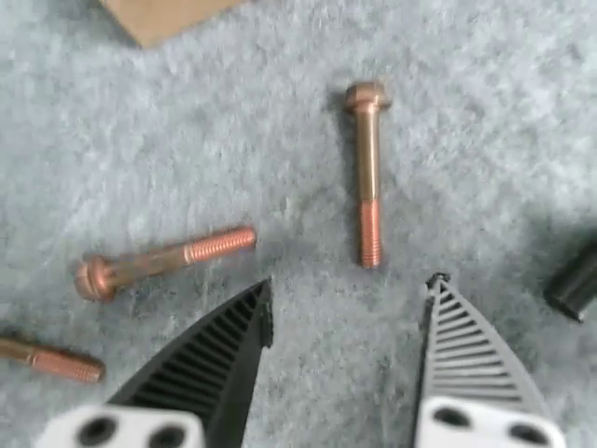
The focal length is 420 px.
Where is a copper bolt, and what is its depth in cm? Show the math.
Pixel: (100, 275)
Edges: (76, 283), (226, 254)
Span in the image = √((226 - 76)² + (283 - 254)²) = 153 px
Real span ≈ 6.1 cm
Distance = focal length × real span / span in the image = 420 × 6.1 / 153 = 16.7 cm
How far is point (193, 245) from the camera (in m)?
0.177
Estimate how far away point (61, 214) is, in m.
0.187
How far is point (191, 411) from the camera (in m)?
0.082
